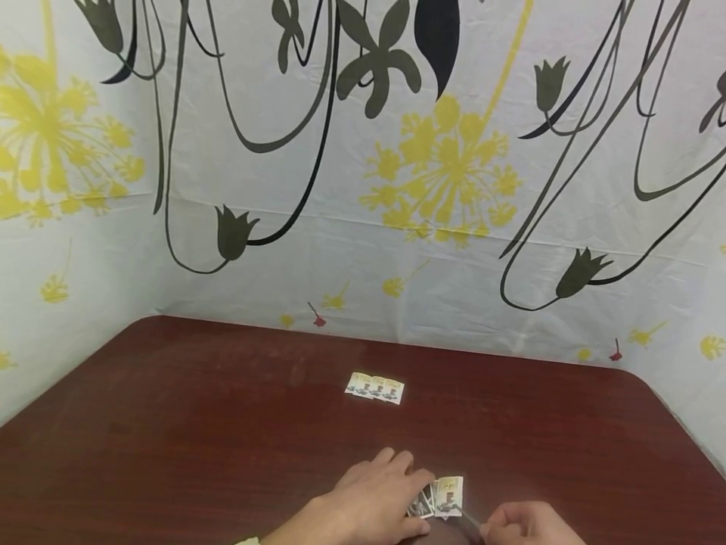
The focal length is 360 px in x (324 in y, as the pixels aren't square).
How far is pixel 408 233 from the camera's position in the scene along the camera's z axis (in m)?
0.588

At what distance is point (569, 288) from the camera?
0.617m

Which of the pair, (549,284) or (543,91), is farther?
(549,284)

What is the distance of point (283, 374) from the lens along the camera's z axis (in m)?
0.622

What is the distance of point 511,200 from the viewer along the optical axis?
549mm

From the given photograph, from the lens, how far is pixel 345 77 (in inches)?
19.05

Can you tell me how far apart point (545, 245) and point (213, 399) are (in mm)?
591

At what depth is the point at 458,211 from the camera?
0.573 metres

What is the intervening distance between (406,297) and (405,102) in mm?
352

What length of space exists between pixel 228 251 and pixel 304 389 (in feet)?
0.943

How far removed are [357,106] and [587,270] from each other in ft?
1.572

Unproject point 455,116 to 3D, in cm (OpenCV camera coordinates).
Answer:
(13.0, -24.5, 49.8)

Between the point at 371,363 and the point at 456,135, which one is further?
the point at 371,363

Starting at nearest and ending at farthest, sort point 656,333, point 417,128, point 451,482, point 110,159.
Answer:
point 451,482, point 417,128, point 110,159, point 656,333

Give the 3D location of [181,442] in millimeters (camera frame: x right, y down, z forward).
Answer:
(-236, 246, 498)

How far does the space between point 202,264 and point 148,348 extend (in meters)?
0.184

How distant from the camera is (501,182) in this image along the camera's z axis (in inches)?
21.13

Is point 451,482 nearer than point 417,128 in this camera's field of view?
Yes

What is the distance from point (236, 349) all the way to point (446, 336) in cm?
39.0

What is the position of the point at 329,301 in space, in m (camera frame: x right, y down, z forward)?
(-0.061, 0.061, 0.684)

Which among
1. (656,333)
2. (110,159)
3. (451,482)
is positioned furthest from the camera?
(656,333)

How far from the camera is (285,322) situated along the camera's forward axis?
0.726m

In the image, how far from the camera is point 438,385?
2.047 feet
